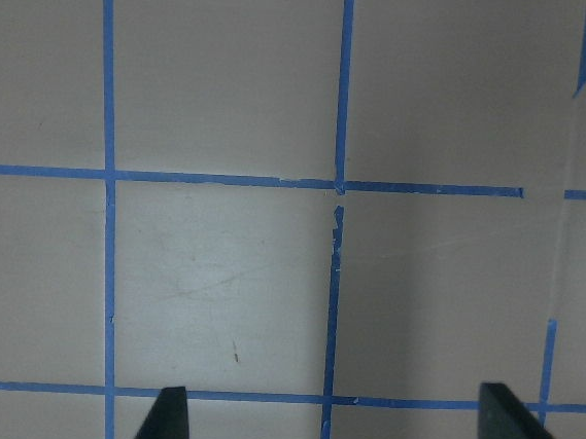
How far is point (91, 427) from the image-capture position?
53.6 cm

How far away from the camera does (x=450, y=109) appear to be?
19.22 inches

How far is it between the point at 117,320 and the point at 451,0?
482 millimetres

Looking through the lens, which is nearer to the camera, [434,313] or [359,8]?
[359,8]

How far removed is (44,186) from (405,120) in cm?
38.2

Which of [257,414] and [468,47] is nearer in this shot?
[468,47]

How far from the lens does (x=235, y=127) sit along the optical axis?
1.615ft

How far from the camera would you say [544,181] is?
49.7 cm

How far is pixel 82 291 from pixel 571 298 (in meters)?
0.528

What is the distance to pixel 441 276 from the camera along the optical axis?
20.13 inches

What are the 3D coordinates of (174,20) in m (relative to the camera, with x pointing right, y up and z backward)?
(-0.119, 0.200, -0.478)

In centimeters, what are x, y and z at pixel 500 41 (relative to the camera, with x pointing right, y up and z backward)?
(20.9, 18.0, -47.9)

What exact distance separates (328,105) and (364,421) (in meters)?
0.350

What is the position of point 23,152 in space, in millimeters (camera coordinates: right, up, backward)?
(-281, 70, -496)

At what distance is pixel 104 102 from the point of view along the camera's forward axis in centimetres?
48.9

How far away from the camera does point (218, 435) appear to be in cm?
53.7

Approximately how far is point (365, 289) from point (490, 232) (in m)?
0.146

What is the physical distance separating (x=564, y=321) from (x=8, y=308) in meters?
0.606

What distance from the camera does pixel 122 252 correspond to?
51.0 centimetres

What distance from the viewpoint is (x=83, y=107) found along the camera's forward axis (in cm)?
49.0

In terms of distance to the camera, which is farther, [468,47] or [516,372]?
[516,372]
